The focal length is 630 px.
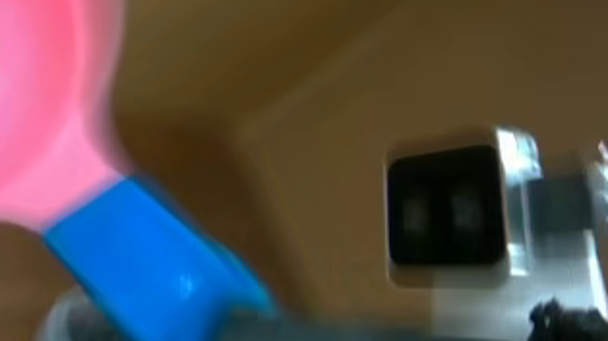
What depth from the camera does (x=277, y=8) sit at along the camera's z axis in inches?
31.50

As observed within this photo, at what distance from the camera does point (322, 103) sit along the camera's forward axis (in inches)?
37.52

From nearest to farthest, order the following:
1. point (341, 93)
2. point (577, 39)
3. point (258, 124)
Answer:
point (577, 39) → point (341, 93) → point (258, 124)

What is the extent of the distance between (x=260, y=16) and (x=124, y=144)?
24.0 cm

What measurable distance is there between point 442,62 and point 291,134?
0.833 ft

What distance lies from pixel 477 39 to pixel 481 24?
2.2 centimetres

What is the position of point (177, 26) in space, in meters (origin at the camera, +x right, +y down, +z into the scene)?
(-0.153, -0.173, 0.734)

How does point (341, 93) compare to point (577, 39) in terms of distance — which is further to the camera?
point (341, 93)

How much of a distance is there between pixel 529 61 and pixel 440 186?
2.262 feet

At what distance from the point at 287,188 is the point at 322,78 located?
0.578ft

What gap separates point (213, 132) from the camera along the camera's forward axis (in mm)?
1017

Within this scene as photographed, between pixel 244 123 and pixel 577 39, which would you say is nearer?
pixel 577 39

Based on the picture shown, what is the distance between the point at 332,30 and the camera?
904 mm

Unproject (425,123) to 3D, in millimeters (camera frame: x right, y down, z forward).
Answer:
(163, -66, 870)

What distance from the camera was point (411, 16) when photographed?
0.893 metres

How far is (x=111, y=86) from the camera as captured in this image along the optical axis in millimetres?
778

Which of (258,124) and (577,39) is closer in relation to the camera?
(577,39)

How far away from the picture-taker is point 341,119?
3.064 ft

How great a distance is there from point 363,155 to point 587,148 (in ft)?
0.950

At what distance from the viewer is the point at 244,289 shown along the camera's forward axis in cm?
11.2

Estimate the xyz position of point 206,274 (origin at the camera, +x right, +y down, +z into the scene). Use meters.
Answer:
(-0.017, 0.018, 0.110)

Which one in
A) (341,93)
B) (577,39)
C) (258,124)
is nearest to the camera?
(577,39)

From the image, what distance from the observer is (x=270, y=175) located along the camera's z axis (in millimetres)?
984
